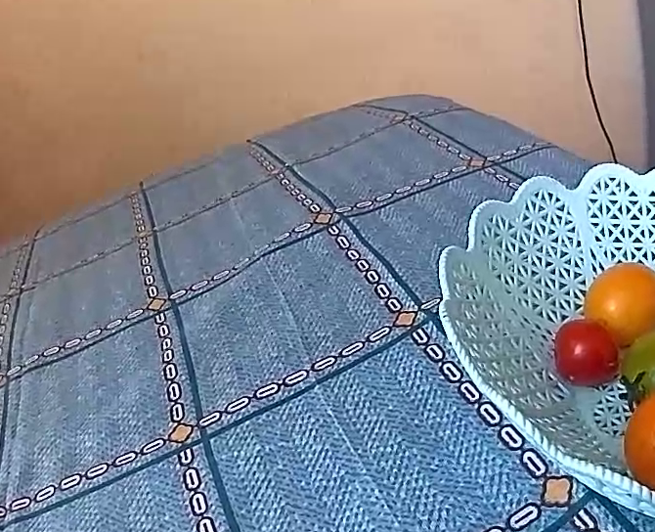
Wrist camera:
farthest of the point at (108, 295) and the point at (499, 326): The point at (108, 295)
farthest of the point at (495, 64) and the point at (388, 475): The point at (495, 64)
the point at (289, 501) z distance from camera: 23.4 cm
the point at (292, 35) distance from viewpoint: 118.9 cm
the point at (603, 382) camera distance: 22.6 cm
